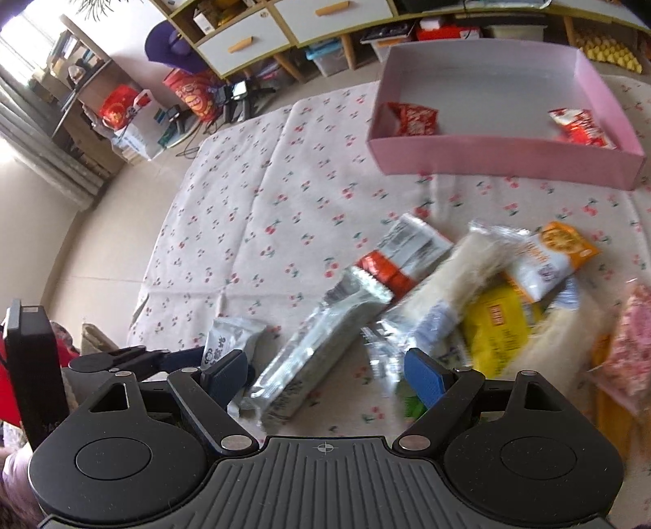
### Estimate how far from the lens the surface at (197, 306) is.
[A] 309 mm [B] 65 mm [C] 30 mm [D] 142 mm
A

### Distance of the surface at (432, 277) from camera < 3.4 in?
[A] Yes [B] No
B

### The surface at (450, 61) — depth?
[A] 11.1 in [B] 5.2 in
A

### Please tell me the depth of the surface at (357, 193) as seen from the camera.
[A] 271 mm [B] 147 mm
A

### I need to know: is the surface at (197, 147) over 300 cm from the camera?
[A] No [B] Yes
A

